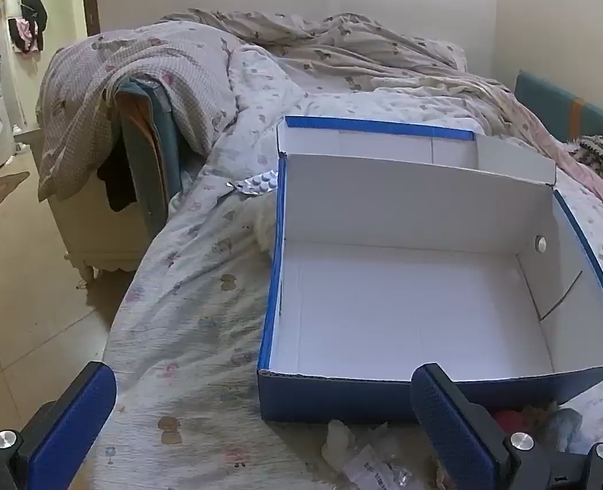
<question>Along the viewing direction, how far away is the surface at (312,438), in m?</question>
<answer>0.269 meters</answer>
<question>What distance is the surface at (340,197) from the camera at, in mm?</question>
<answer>380 millimeters</answer>
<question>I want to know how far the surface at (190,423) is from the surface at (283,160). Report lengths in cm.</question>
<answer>26.0 centimeters</answer>
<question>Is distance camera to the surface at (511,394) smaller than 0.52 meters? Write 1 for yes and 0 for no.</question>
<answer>1</answer>
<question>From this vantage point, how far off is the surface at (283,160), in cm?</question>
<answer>33.9 centimeters</answer>
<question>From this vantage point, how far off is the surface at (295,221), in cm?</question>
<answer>40.6 centimeters</answer>
